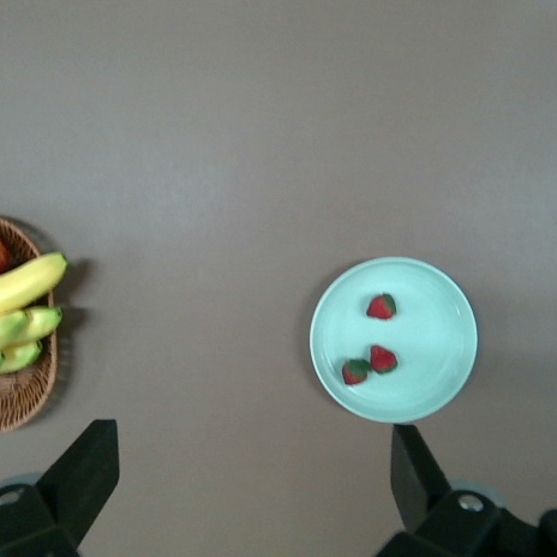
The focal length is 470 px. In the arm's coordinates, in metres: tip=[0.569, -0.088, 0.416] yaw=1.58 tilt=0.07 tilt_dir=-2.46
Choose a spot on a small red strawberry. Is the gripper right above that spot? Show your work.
Small red strawberry: pixel (383, 359)
Spot straight below the gripper: (291, 312)
Error right in the picture: about 0.109 m
Error up in the picture: about -0.056 m
Picture right, in the arm's axes = (cos(yaw), sin(yaw)) = (cos(1.58), sin(1.58)) = (-0.009, 1.000)
Picture up, in the arm's axes = (-sin(yaw), cos(yaw)) = (-1.000, -0.009)
Move = error right * picture right + error up * picture up = 0.109 * (-0.009, 1.000) + (-0.056) * (-1.000, -0.009) = (0.055, 0.110) m
New position = tip + move = (0.569, -0.088) + (0.055, 0.110) = (0.624, 0.022) m
Length of the move = sqrt(0.055^2 + 0.110^2) = 0.123 m
Lined up (within 0.02 m)? 0.123 >= 0.02, so no
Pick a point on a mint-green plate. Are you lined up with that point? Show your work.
Mint-green plate: pixel (431, 335)
Spot straight below the gripper: (291, 312)
Error right in the picture: about 0.172 m
Error up in the picture: about -0.031 m
Picture right, in the arm's axes = (cos(yaw), sin(yaw)) = (cos(1.58), sin(1.58)) = (-0.009, 1.000)
Picture up, in the arm's axes = (-sin(yaw), cos(yaw)) = (-1.000, -0.009)
Move = error right * picture right + error up * picture up = 0.172 * (-0.009, 1.000) + (-0.031) * (-1.000, -0.009) = (0.029, 0.172) m
New position = tip + move = (0.569, -0.088) + (0.029, 0.172) = (0.598, 0.084) m
Length of the move = sqrt(0.029^2 + 0.172^2) = 0.174 m
Lined up (within 0.02 m)? 0.174 >= 0.02, so no
